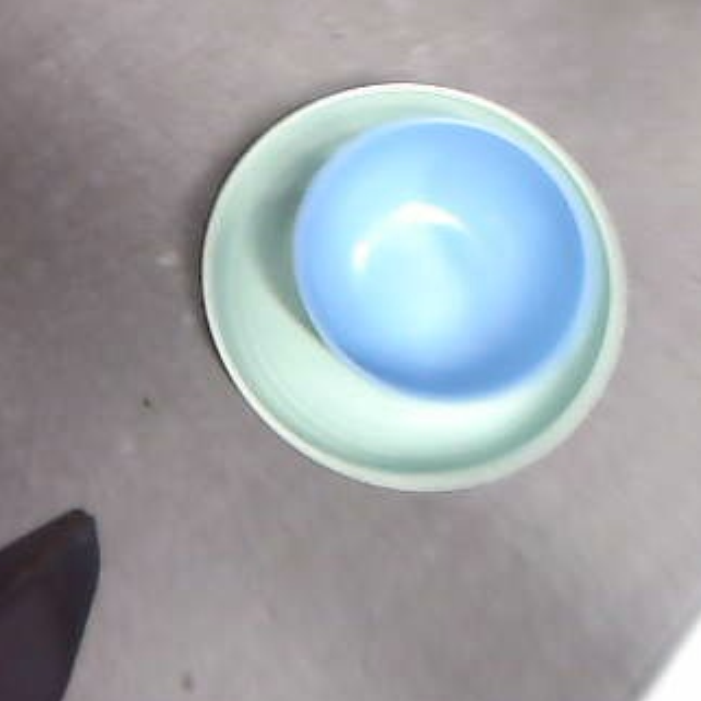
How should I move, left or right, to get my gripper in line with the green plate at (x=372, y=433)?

left

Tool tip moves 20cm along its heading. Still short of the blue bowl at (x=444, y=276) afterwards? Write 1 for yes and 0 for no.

1

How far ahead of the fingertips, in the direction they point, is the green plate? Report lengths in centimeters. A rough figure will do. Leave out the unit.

31

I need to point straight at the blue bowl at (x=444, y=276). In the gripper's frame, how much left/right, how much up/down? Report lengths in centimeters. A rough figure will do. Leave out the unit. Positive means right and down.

[-1, 9]

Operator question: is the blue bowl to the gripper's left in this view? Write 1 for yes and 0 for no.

1

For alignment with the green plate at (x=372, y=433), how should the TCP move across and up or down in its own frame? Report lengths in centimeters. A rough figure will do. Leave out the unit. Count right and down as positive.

[-5, 15]

